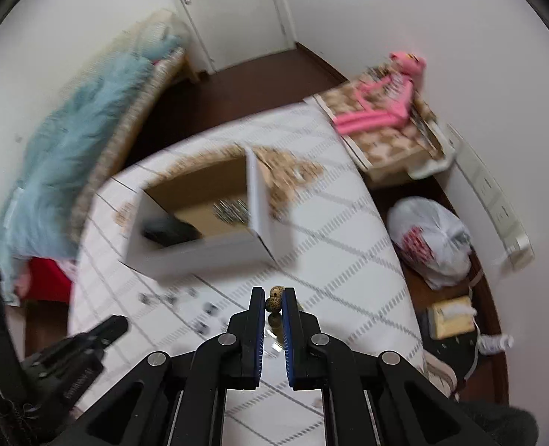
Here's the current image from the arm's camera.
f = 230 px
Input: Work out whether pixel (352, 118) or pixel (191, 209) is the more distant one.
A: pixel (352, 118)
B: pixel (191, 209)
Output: A
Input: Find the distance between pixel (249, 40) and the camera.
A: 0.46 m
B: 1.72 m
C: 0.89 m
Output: B
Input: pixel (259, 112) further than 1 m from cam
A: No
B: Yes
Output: B
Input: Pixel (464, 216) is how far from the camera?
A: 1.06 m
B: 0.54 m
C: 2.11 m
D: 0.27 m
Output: B
